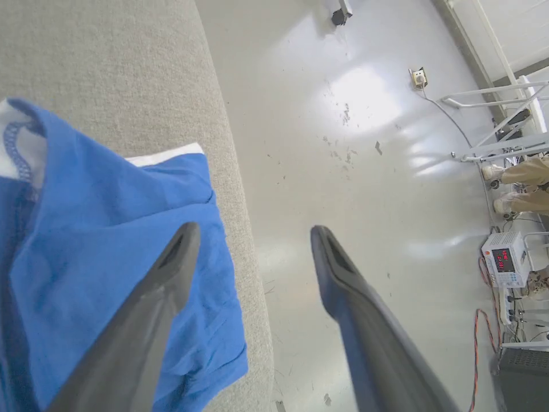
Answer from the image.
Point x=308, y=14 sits 1.03 m from the camera.
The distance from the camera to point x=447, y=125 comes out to 1.66 m.
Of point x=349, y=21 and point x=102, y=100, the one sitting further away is point x=349, y=21.
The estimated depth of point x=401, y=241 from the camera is 1.14 m.
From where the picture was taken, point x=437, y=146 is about 1.51 m away.
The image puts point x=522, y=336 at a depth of 1.85 m.
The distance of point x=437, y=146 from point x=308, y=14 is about 0.93 m.
